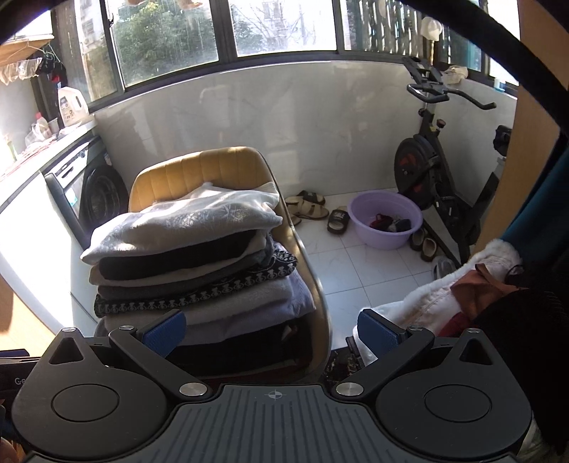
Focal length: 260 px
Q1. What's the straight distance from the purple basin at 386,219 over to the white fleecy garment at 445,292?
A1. approx 3.9 ft

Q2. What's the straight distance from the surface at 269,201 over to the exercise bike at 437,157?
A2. approx 3.8 ft

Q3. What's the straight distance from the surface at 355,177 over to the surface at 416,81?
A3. approx 3.0 ft

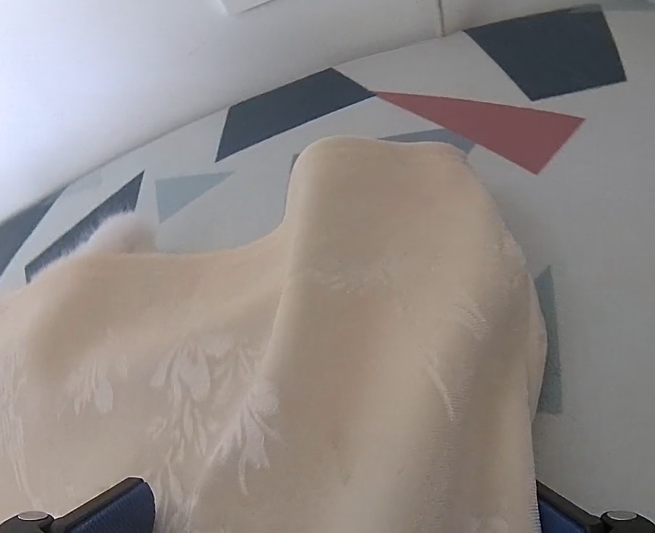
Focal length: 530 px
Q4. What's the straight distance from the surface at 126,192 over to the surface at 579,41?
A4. approx 1.1 ft

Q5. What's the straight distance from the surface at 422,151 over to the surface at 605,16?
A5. approx 0.8 ft

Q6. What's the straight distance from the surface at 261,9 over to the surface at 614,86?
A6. approx 0.8 ft

